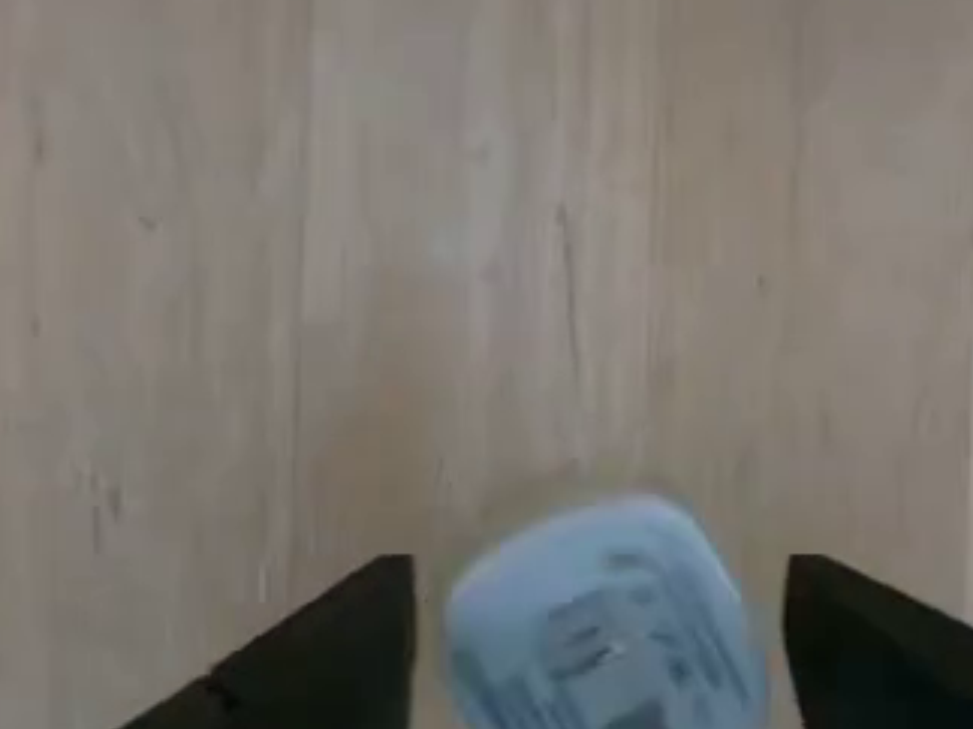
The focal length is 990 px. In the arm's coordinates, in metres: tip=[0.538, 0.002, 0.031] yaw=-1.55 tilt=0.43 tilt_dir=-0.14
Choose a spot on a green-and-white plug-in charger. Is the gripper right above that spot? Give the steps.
Green-and-white plug-in charger: pixel (610, 667)
Going straight down, the gripper lands at: (602, 590)
Error right in the image ≈ 0.000 m
Error up in the image ≈ -0.008 m
Image right, in the arm's axes = (cos(yaw), sin(yaw)) = (cos(-1.55), sin(-1.55)) = (0.021, -1.000)
Image up, in the arm's axes = (-sin(yaw), cos(yaw)) = (1.000, 0.021)
Move = error right × image right + error up × image up = 0.000 × (0.021, -1.000) + (-0.008) × (1.000, 0.021) = (-0.008, 0.000) m
Target = tip + move = (0.538, 0.002) + (-0.008, 0.000) = (0.530, 0.002) m
Distance to move = √((-0.008)² + 0.000²) = 0.008 m
Lined up (within 0.02 m)? 0.008 < 0.02, so yes
